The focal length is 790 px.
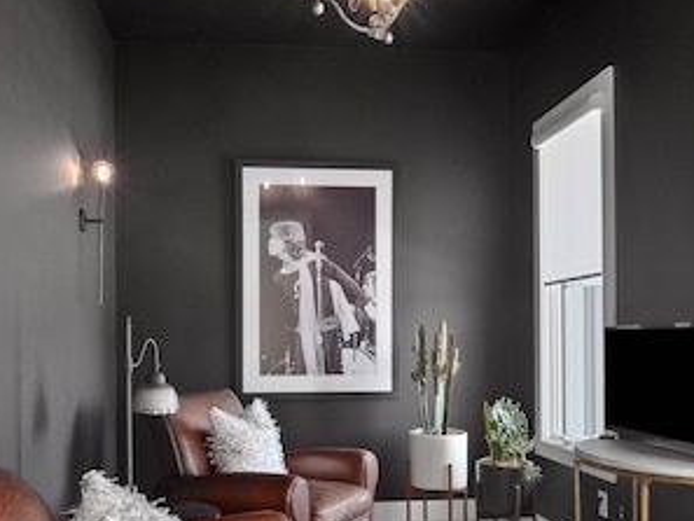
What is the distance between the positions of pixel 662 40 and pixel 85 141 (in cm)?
281

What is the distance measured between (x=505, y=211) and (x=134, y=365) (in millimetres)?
2632

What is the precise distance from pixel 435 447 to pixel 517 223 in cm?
163

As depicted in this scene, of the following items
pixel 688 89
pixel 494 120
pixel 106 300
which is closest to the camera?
pixel 688 89

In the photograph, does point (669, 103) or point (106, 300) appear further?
point (106, 300)

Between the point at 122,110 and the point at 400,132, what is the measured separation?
1793 millimetres

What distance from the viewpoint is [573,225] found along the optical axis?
14.5 ft

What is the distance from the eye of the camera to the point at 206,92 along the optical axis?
516 cm

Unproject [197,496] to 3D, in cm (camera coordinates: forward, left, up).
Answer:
(323, 64, -100)

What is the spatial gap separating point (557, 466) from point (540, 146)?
6.16 ft

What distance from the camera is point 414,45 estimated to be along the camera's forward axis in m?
5.28

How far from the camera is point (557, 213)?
4.63 meters

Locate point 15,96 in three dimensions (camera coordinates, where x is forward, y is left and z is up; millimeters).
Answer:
(2906, 1211, 586)

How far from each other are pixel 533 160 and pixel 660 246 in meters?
1.51

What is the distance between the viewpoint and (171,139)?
5.10 metres

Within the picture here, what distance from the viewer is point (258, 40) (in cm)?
518

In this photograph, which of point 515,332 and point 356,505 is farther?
point 515,332

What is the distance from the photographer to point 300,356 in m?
5.00

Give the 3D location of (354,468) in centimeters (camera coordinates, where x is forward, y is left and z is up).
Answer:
(406, -4, -110)

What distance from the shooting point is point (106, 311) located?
181 inches

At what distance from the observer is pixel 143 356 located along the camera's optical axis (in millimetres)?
4782

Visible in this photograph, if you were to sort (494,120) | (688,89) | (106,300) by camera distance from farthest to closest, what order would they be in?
(494,120), (106,300), (688,89)
